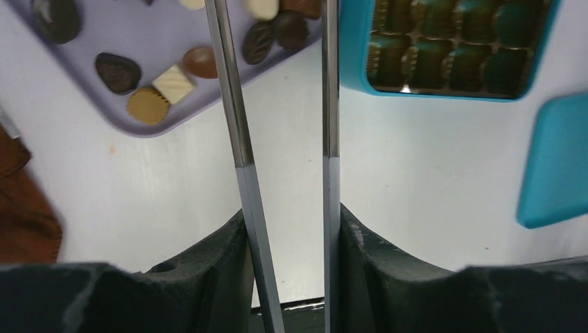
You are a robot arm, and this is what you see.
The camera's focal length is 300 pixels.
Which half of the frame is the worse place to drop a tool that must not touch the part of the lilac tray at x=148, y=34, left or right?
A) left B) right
A
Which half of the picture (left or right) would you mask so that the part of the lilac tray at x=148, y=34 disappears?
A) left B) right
A
